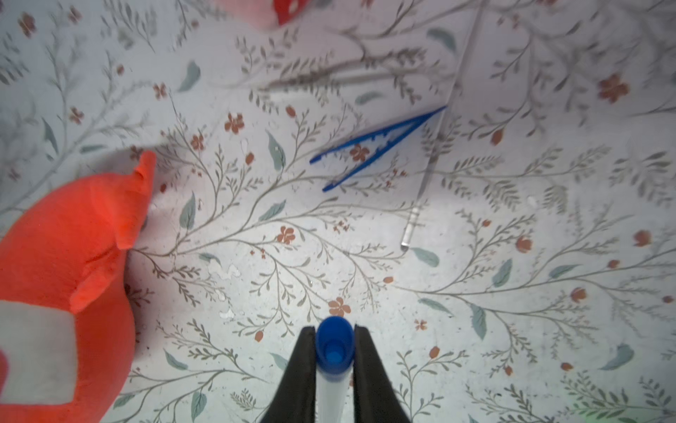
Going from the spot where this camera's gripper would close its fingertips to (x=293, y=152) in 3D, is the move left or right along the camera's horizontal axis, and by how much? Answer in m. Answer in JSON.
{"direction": "left", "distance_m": 0.034}

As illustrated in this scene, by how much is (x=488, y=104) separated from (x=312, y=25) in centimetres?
14.3

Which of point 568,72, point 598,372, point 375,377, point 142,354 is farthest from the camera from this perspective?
point 142,354

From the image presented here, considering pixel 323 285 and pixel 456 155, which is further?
pixel 323 285

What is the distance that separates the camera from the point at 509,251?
185mm

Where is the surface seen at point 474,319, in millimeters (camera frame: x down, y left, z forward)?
(87, -114, 194)

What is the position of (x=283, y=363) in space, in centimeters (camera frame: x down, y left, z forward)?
(13.4, 4.7, 21.5)

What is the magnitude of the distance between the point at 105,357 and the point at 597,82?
1.297 ft

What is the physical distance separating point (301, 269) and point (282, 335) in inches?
2.39

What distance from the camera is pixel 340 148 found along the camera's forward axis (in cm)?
18.4

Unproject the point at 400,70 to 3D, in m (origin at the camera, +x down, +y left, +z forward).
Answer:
(-0.095, -0.048, 0.177)

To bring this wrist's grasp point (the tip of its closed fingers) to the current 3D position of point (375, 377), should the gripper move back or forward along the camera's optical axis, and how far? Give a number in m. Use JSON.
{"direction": "back", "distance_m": 0.028}

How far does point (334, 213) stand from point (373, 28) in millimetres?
133

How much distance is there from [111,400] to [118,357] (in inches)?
1.09

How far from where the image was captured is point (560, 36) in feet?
0.540

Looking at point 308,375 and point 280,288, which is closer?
point 308,375

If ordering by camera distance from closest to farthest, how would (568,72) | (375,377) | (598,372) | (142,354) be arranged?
1. (375,377)
2. (568,72)
3. (598,372)
4. (142,354)

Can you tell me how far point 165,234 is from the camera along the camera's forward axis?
21.1cm

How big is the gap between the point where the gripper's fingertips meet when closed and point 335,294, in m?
0.110

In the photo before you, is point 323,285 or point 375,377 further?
point 323,285

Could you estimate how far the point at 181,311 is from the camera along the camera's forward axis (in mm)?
219

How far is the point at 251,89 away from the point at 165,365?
25.3 cm

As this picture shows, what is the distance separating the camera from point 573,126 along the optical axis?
17.0 cm

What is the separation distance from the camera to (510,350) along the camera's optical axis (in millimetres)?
194

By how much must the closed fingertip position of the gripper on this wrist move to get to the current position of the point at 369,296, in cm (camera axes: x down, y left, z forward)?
(2.1, -3.0, 10.6)

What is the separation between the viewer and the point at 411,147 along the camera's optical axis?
0.182 m

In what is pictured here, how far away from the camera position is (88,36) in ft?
0.648
